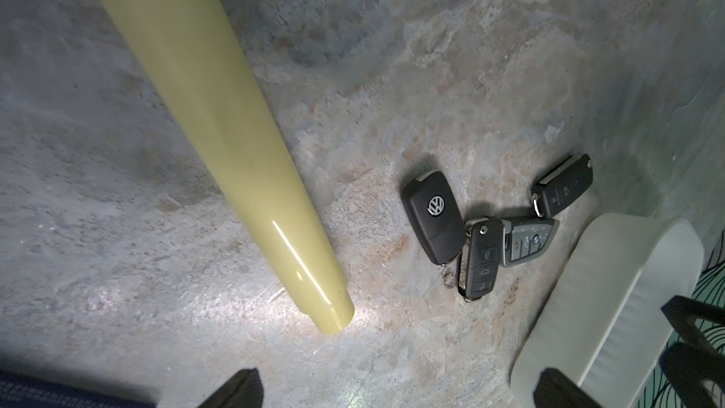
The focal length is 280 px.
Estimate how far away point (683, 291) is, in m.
0.319
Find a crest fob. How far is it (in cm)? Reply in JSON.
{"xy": [427, 197], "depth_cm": 17.9}
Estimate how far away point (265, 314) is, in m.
0.168
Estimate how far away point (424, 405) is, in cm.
25.9
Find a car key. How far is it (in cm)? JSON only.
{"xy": [555, 192], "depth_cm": 23.9}
